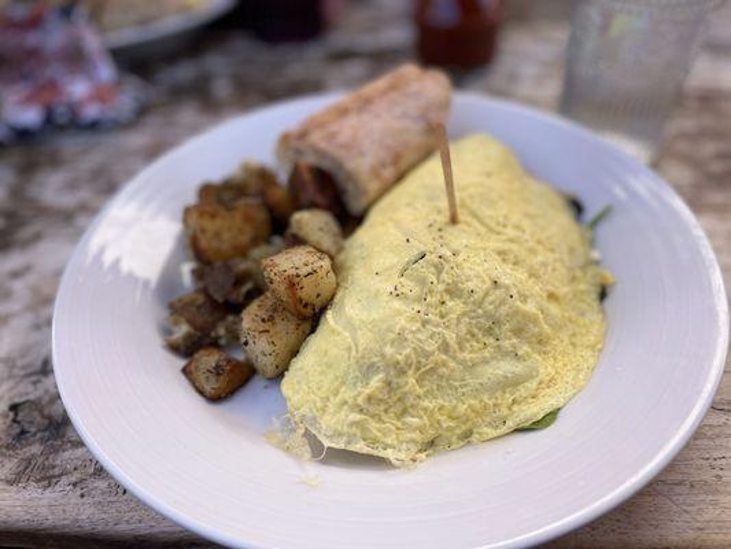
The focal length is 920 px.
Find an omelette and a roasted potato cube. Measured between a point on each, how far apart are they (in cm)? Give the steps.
Omelette: pixel (451, 313), depth: about 41.1 cm
Roasted potato cube: pixel (272, 335), depth: about 42.2 cm
Difference across the image: about 8.2 cm
Depth difference = 42.2 - 41.1 = 1.1 cm
Straight-line distance = sqrt(difference across the image^2 + depth difference^2) = sqrt(8.2^2 + 1.1^2) = 8.3 cm
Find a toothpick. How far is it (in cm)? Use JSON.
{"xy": [447, 172], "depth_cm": 43.7}
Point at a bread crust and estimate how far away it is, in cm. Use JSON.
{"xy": [372, 133], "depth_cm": 51.4}
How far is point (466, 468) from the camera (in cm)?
37.5
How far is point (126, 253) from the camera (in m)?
0.475
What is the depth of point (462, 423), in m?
0.398
